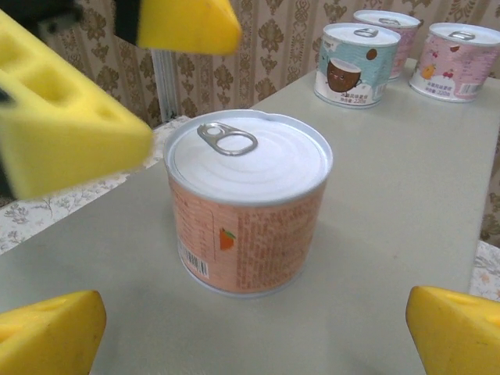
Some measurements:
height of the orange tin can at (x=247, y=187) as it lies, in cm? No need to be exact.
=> Its top is 6 cm up.
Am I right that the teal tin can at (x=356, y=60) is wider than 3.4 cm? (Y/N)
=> Y
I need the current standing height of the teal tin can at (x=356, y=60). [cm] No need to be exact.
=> Its top is 6 cm up.
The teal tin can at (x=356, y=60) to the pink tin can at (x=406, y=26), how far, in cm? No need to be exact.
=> Close to 10 cm.
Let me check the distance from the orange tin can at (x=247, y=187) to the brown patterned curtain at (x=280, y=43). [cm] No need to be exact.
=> About 67 cm.
